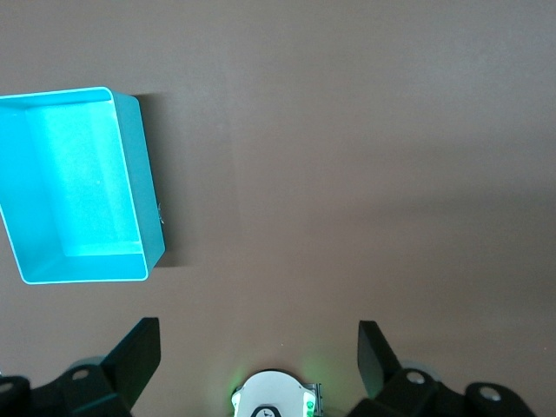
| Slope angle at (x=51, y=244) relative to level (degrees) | 83 |
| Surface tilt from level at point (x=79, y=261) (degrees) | 84 |
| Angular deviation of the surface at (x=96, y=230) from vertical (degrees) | 90 |
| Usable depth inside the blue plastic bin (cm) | 9.0 |
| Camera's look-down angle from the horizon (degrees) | 74 |
